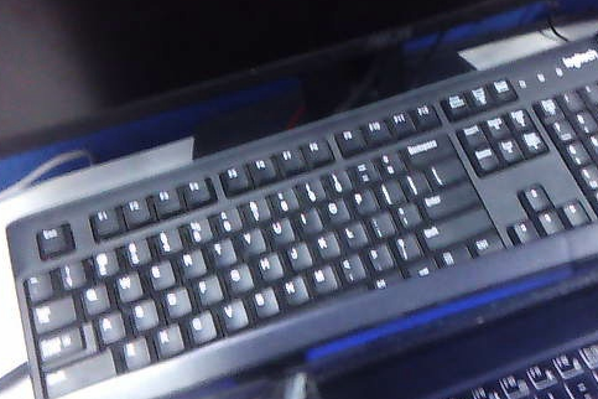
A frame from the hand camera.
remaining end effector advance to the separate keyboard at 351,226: 23.1cm
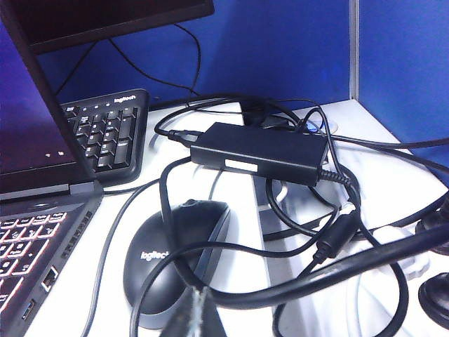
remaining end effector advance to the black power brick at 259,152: 21.3cm
